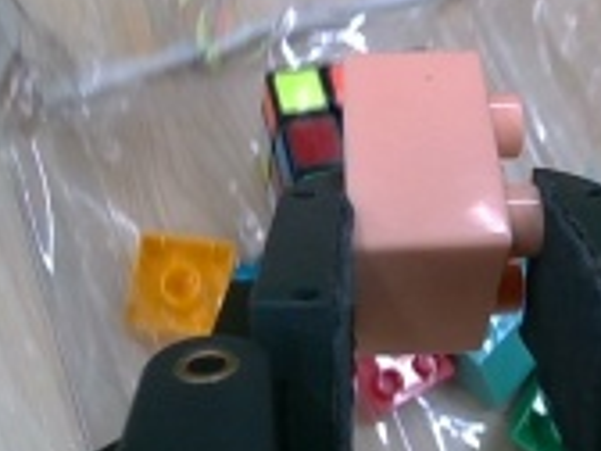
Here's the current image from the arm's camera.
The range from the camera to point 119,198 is 11 in.
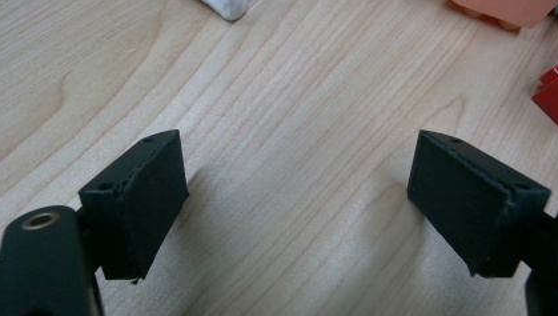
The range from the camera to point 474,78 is 5 in.
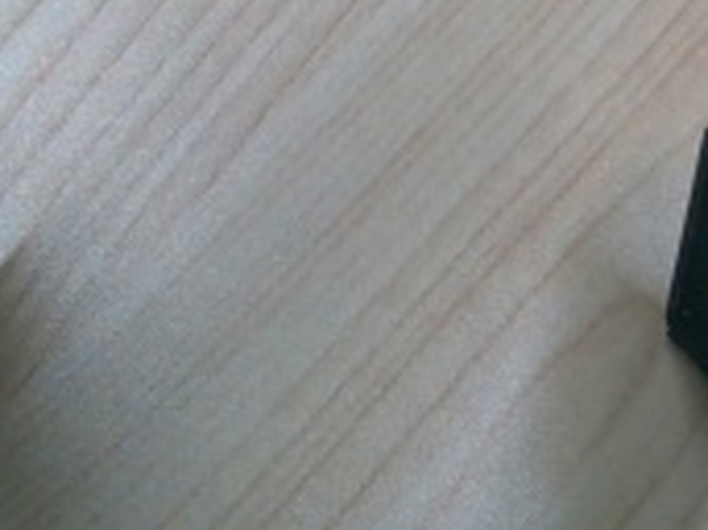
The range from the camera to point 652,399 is 4 in.
